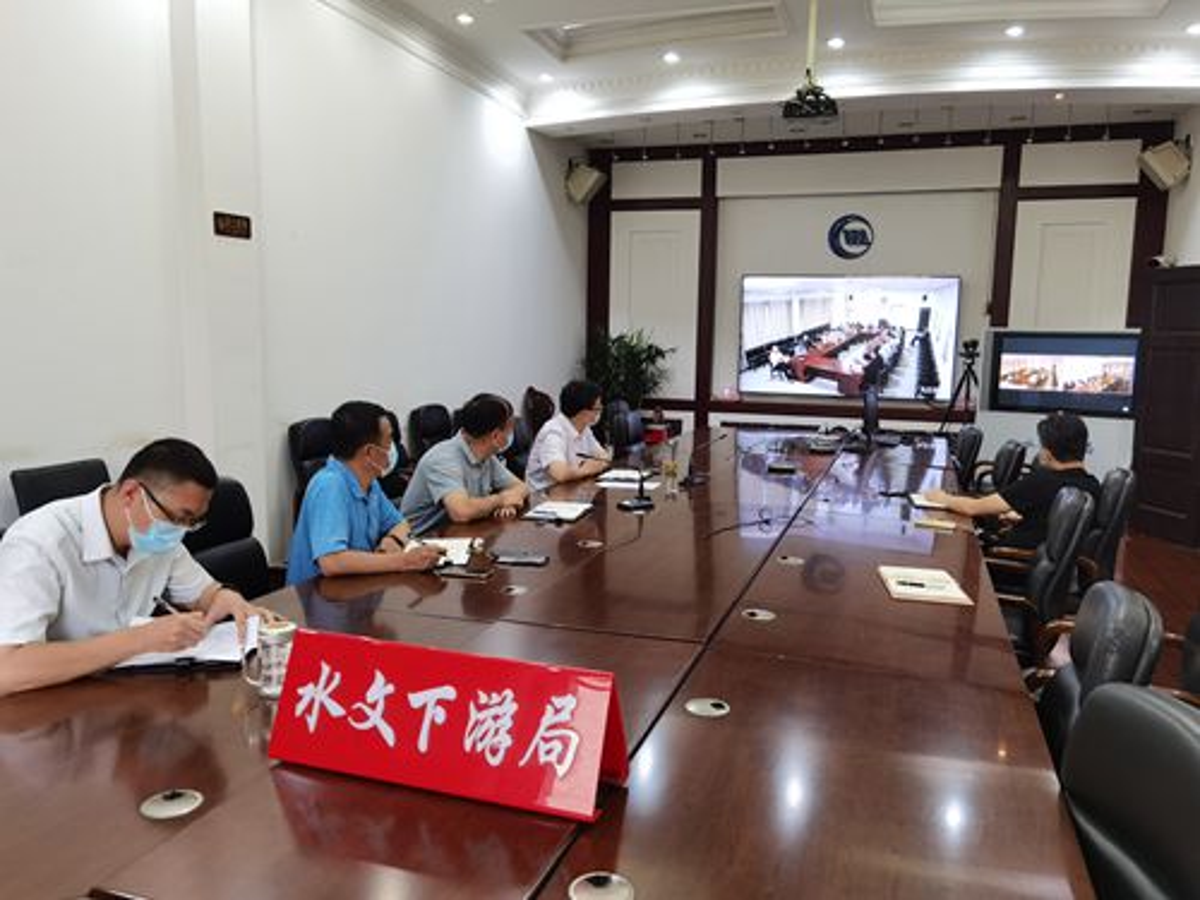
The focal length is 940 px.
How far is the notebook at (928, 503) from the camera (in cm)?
401.8
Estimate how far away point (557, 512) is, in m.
3.637
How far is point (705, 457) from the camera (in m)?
4.302
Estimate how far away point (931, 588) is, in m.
2.655
